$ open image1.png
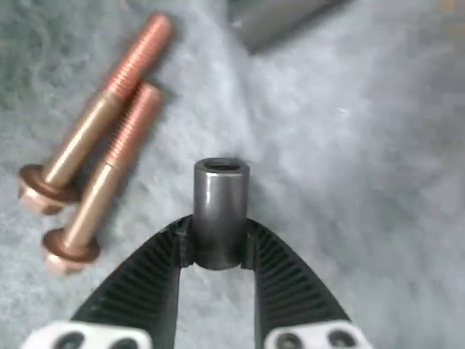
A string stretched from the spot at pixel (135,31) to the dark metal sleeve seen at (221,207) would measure 2.5 inches.
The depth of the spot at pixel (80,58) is 4.3 inches.
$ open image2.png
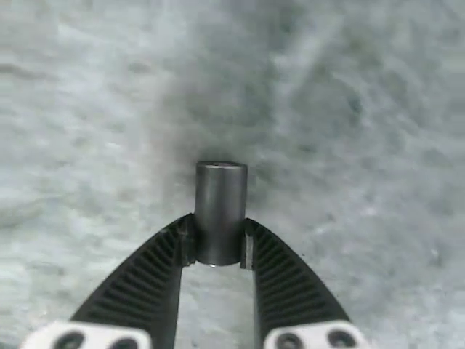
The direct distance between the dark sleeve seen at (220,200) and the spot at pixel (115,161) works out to 1.9 inches.
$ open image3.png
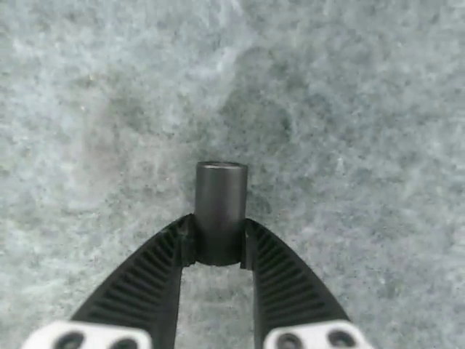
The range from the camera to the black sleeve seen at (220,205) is 4.5 inches.
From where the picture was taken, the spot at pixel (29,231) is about 5.4 inches away.
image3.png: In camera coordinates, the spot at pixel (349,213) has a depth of 5.2 inches.
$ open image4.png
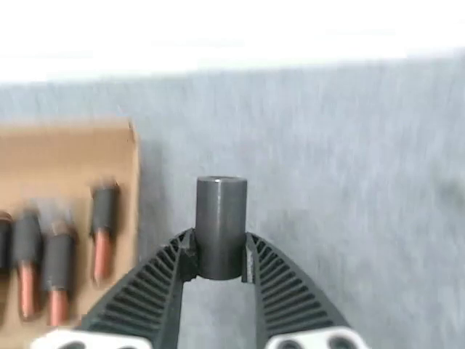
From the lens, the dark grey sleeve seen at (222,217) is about 4.5 inches away.
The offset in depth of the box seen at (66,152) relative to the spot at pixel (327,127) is -2.7 inches.
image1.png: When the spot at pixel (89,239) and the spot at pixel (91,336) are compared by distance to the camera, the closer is the spot at pixel (91,336).
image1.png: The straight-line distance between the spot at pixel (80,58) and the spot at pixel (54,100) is 0.7 inches.
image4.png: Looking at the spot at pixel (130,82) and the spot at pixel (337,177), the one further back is the spot at pixel (130,82).
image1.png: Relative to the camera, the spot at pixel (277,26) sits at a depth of 3.8 inches.
